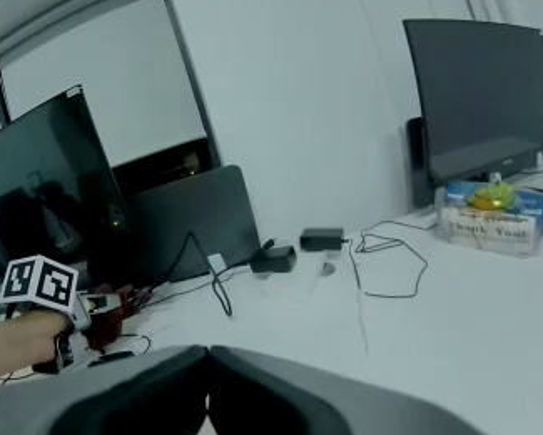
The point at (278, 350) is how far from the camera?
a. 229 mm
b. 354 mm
b
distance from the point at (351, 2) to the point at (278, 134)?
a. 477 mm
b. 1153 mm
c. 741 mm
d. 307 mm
a
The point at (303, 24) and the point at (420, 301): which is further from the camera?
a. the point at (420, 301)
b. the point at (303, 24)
b
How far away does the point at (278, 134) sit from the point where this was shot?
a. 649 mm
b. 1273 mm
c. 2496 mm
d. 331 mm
a
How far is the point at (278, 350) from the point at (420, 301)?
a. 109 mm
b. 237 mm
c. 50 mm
b
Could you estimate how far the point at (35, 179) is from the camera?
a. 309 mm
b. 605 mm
a
